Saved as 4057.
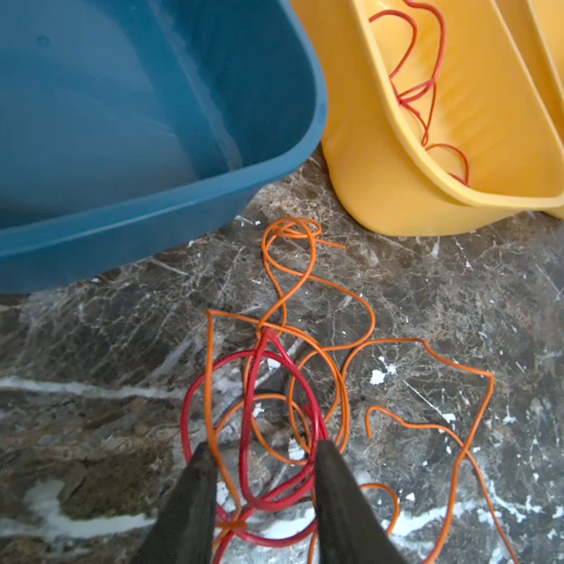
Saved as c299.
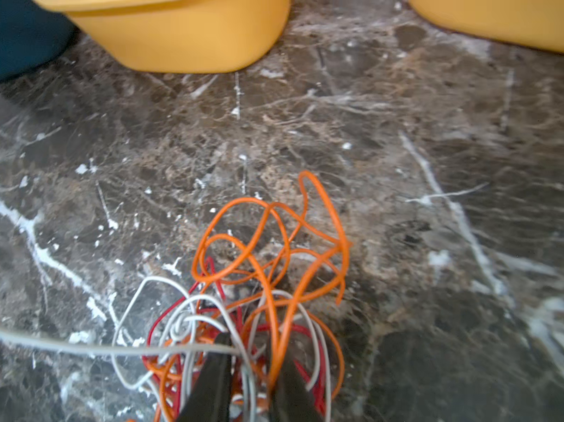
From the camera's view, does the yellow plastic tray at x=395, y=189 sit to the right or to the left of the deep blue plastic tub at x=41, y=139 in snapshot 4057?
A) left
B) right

B

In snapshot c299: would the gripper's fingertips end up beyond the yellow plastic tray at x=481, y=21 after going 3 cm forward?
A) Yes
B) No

B

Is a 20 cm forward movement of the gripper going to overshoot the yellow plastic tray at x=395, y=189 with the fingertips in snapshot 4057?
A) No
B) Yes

B

